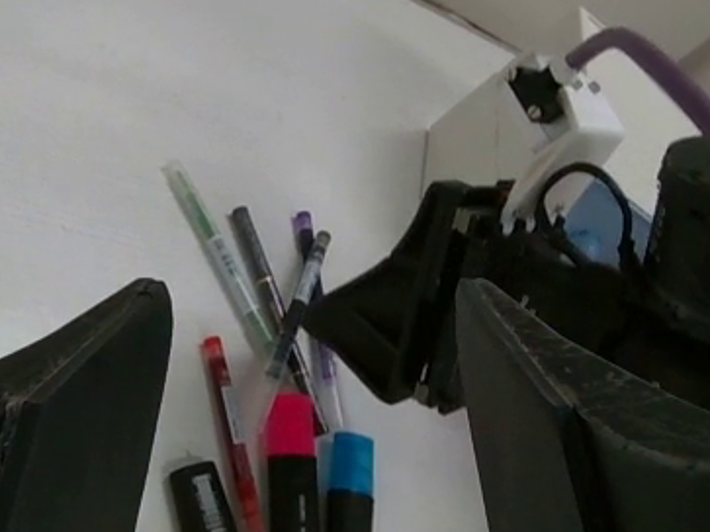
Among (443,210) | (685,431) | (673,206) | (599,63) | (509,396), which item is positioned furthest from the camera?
(599,63)

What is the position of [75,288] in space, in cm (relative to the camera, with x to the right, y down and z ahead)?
(-13.6, 1.1, 37.1)

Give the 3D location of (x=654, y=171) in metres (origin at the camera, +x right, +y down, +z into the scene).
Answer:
(0.185, -0.059, 0.474)

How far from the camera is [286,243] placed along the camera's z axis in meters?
0.474

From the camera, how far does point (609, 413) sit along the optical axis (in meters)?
0.081

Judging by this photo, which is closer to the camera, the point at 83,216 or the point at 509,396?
the point at 509,396

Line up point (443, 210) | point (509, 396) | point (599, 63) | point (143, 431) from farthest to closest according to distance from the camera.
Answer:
point (599, 63) > point (443, 210) > point (143, 431) > point (509, 396)

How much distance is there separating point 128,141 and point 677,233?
0.304m

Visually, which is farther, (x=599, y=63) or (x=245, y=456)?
(x=599, y=63)

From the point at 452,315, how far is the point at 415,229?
0.040m

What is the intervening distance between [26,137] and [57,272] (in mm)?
78

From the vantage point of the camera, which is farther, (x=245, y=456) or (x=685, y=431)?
(x=245, y=456)

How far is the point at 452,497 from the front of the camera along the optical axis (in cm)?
47.1

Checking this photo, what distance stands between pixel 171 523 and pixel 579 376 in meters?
0.300

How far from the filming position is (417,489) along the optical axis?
0.457 meters

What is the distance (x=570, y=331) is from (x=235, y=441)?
178 millimetres

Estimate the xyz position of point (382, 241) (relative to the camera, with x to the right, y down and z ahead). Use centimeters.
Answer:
(1.9, -1.8, 53.2)

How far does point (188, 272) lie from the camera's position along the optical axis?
0.418 m

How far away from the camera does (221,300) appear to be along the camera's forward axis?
42.5 cm

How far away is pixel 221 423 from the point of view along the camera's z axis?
1.286 feet

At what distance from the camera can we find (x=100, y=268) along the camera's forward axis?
0.386 m

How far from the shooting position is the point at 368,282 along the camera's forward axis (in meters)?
0.356

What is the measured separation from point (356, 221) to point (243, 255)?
0.336 feet
